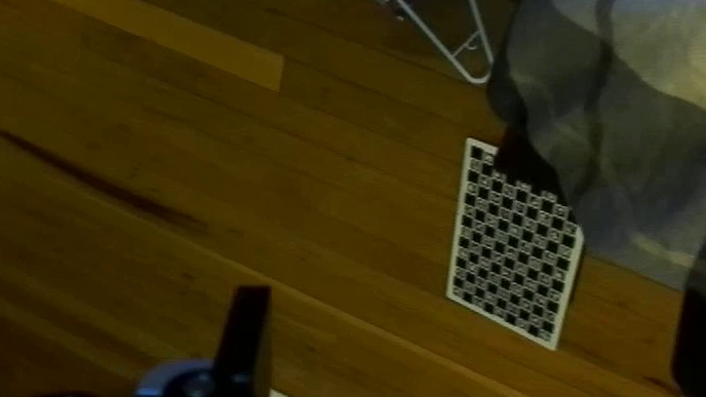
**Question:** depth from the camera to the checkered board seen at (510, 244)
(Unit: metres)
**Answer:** 1.155 m

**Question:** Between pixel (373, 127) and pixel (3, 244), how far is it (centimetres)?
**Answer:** 101.2 cm

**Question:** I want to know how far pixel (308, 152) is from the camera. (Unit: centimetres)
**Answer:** 123.4 cm

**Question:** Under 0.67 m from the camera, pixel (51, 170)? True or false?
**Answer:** false

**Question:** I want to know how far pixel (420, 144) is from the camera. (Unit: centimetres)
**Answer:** 114.6 cm

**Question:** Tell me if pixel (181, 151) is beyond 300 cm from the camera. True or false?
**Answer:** false

